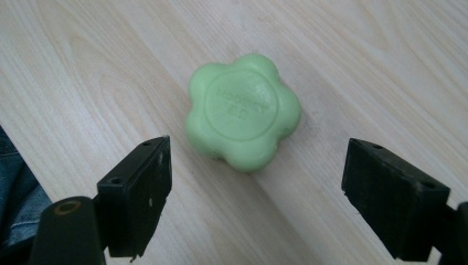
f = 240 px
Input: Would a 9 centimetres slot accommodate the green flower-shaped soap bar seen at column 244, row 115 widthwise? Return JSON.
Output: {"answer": true}
